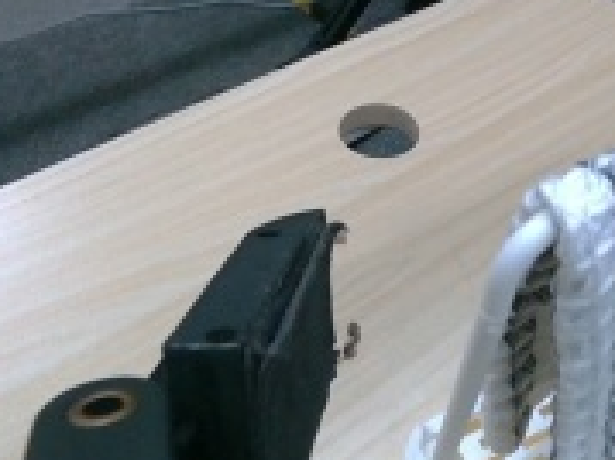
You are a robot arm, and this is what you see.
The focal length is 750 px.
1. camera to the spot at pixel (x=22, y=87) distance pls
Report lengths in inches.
Looks like 58.8 inches.
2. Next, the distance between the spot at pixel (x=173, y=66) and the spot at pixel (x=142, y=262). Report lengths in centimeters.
That's roughly 119.4 centimeters.
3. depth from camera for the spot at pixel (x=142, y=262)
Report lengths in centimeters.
Roughly 39.8 centimeters from the viewpoint.
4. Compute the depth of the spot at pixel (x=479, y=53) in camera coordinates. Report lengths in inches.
Looks like 20.1 inches.
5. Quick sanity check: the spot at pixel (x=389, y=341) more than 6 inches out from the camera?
yes
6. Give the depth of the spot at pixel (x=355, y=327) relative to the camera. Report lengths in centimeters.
The camera is 35.9 centimeters from the spot at pixel (x=355, y=327).
